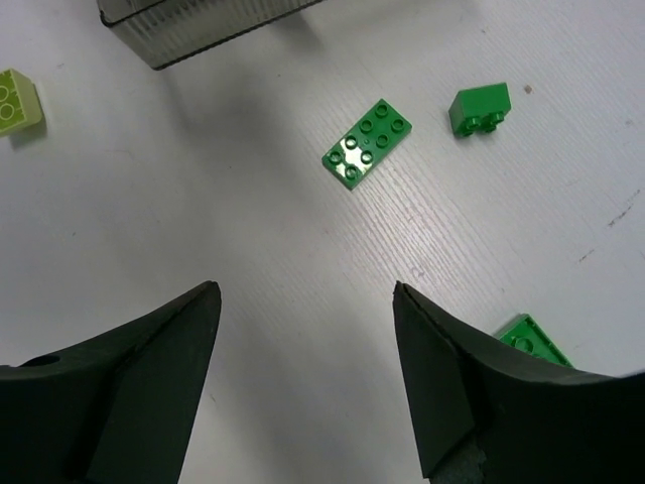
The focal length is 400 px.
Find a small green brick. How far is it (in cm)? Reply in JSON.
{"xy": [480, 109], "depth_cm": 26.0}
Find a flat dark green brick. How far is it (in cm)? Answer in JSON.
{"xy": [368, 143], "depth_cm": 28.8}
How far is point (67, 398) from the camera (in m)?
0.06
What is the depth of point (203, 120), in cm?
31.2
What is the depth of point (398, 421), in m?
0.28
